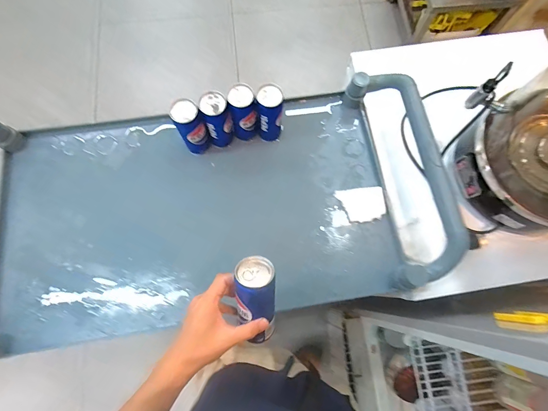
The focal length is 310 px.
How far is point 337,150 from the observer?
0.732 m

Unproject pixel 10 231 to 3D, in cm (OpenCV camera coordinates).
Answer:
(-55.0, 5.4, 65.1)

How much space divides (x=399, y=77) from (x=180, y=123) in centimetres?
46.9

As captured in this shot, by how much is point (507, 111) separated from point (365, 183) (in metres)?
0.292

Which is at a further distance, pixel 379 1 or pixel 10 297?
pixel 379 1

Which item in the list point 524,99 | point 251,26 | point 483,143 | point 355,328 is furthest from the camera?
point 251,26

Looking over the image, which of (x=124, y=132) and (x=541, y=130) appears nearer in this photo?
(x=541, y=130)

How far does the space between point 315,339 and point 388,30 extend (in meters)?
1.760

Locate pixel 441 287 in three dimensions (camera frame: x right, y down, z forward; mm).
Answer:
(363, 178, 668)

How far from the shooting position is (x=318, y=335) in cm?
139.4

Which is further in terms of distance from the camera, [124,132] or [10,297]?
[124,132]

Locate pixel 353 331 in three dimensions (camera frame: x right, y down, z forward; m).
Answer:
(0.282, 0.451, 1.101)

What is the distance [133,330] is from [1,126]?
1.706 ft

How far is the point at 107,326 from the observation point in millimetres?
621

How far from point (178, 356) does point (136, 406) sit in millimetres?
74

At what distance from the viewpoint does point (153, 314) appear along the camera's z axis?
0.644 metres

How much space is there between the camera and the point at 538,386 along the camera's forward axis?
21.22 inches

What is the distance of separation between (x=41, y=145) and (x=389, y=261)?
820mm

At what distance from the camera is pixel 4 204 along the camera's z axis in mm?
680

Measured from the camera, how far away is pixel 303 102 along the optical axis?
76.4 centimetres

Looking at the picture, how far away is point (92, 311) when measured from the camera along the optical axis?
63.1 cm

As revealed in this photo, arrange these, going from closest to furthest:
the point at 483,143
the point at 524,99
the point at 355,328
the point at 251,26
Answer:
the point at 524,99 → the point at 483,143 → the point at 355,328 → the point at 251,26

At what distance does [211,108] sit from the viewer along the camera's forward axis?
0.605 meters
